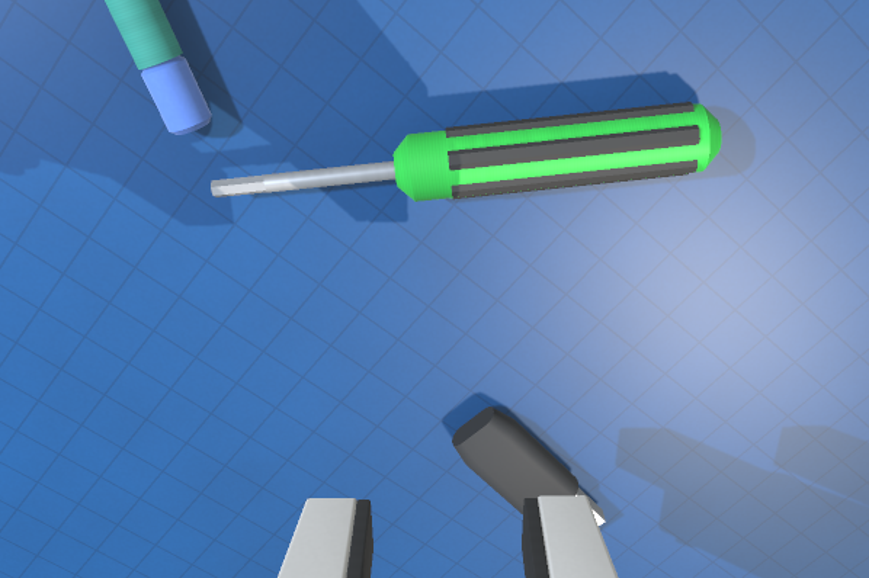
| the USB stick lateral offset from the jaws | right by 1.5 cm |
| the screwdriver lateral offset from the jaws | right by 1.4 cm |
| pixel (x=430, y=326) lateral offset from the jaws | left by 0.3 cm |
| pixel (x=188, y=186) lateral offset from the jaws | left by 5.0 cm |
| pixel (x=699, y=220) lateral offset from the jaws | right by 5.2 cm |
| gripper approach distance the USB stick | 5.4 cm |
